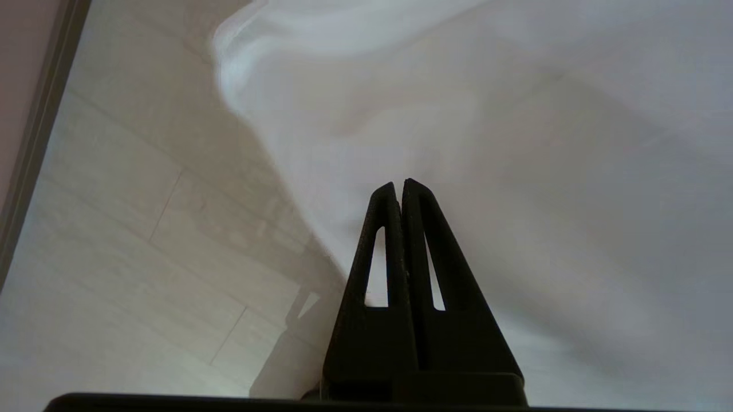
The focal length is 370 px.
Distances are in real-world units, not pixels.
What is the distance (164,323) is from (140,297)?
7.9 cm

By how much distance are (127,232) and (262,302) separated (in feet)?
1.08

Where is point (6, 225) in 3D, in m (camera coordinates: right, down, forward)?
(-0.772, 0.031, 0.787)

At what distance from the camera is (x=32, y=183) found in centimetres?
77.6

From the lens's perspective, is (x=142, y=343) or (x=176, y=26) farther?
(x=142, y=343)

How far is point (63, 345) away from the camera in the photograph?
913 mm

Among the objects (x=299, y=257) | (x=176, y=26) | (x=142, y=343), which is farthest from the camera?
(x=142, y=343)

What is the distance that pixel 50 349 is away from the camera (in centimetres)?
92.0

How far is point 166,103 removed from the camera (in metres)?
0.66

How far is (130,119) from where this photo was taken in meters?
0.69

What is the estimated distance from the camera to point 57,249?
0.84 metres

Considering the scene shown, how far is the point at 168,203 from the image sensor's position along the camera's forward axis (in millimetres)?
758

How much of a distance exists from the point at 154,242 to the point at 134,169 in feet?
0.53

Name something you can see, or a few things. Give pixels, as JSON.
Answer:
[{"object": "duvet", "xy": [515, 171]}]

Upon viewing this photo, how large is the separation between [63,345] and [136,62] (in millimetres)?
743

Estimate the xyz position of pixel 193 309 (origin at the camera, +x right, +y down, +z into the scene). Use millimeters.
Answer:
(-394, 224, 836)

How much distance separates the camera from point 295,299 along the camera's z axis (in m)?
0.78

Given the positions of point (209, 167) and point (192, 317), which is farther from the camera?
point (192, 317)
